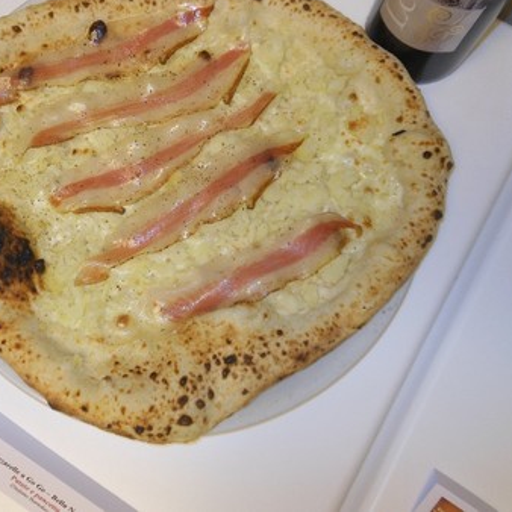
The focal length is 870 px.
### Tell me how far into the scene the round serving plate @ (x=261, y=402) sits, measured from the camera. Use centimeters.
The round serving plate @ (x=261, y=402) sits about 48.7 cm away.

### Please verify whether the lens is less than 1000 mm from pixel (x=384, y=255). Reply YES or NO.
YES

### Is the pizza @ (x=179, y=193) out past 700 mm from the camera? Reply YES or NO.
NO

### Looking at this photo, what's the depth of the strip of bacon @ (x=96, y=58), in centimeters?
Roughly 54.4 cm.

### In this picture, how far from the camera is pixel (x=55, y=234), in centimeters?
Approximately 52.5 cm.

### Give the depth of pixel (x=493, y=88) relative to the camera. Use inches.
Pixel (x=493, y=88) sits about 22.4 in away.

